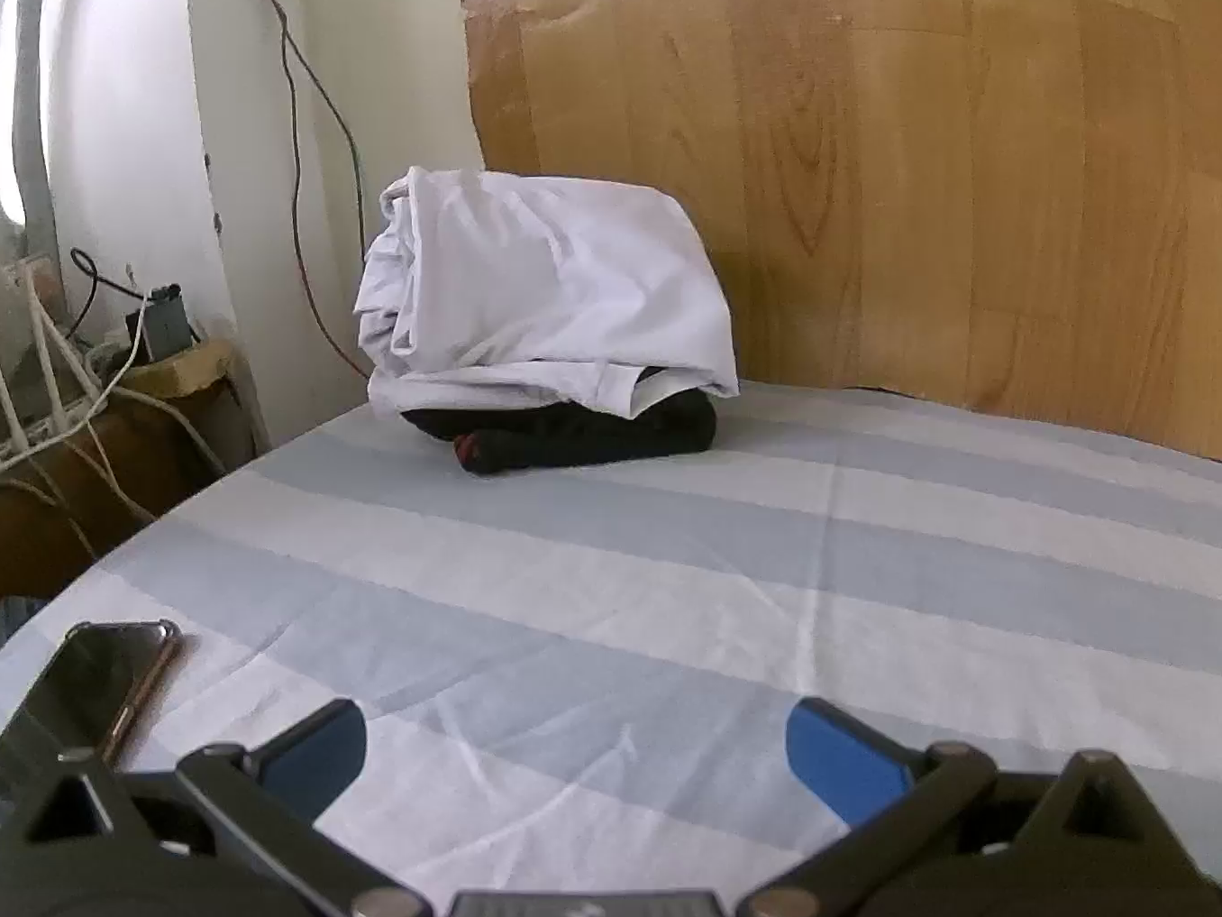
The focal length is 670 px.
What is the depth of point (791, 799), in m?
0.180
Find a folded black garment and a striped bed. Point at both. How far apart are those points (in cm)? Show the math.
Folded black garment: at (587, 444), depth ≈ 37.8 cm
Striped bed: at (747, 580), depth ≈ 27.4 cm
Offset in the image plane ≈ 9.7 cm
Depth offset = 37.8 − 27.4 = 10.4 cm
Distance = √(offset in the image plane² + depth offset²) = √(9.7² + 10.4²) = 14.2 cm
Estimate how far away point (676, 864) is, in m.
0.168
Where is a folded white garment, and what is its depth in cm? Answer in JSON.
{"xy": [548, 300], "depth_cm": 38.6}
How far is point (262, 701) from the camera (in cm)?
23.5
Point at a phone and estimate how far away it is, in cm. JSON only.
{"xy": [71, 698], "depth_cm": 22.6}
